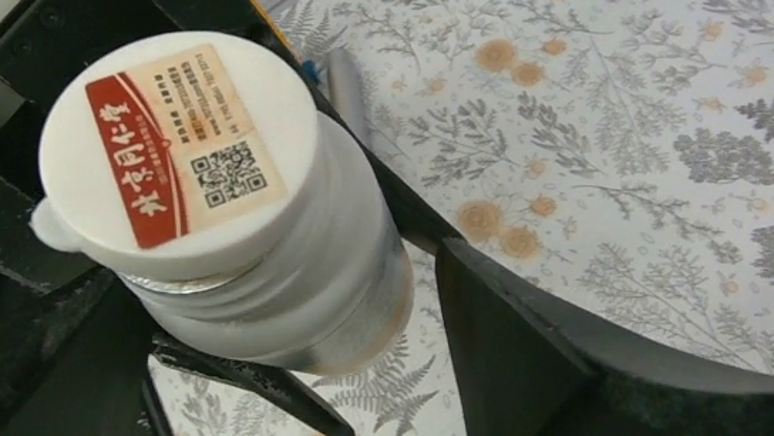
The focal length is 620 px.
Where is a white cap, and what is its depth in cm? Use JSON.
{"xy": [83, 220], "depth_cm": 7.9}
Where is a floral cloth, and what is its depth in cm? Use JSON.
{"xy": [632, 99], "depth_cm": 54.8}
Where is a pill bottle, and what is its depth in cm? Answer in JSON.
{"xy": [212, 191], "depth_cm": 8.1}
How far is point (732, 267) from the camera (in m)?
0.46
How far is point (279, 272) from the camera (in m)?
0.09
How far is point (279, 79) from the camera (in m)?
0.09
